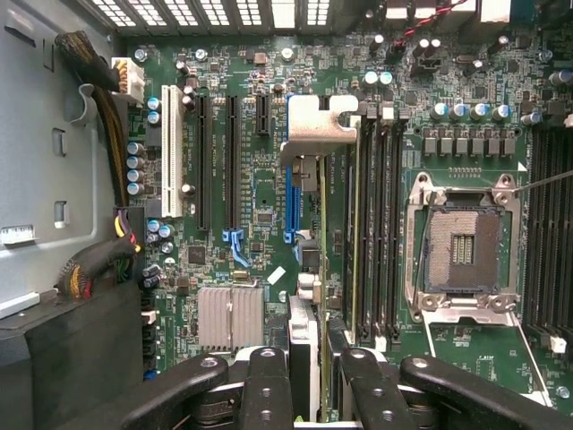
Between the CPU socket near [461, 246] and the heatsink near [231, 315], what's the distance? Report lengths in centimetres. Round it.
16 centimetres
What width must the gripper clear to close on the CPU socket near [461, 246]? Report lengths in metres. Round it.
0.08 metres
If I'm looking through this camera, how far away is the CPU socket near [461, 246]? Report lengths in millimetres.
238 millimetres
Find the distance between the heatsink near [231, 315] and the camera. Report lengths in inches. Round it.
10 inches
